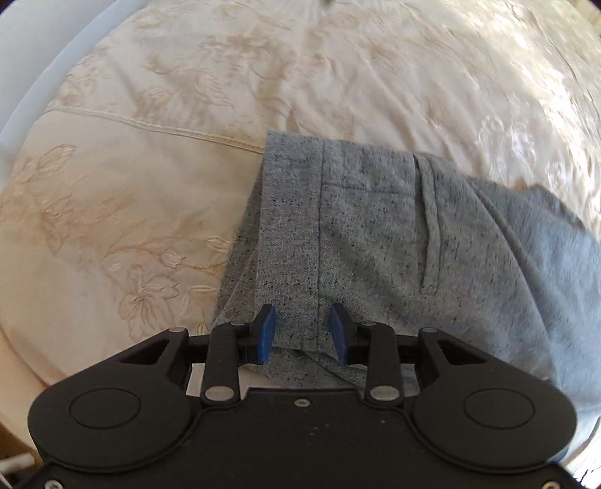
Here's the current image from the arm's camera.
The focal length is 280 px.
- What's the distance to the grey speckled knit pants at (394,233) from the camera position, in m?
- Approx. 0.158 metres.
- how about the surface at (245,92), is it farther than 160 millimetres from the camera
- Yes.
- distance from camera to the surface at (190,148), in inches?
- Approx. 8.0 inches.
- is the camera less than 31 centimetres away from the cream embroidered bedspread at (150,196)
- Yes.
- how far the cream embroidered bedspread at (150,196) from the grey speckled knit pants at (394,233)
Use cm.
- Approx. 18.0 centimetres.
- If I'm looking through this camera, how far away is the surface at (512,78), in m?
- Approx. 0.254 metres.
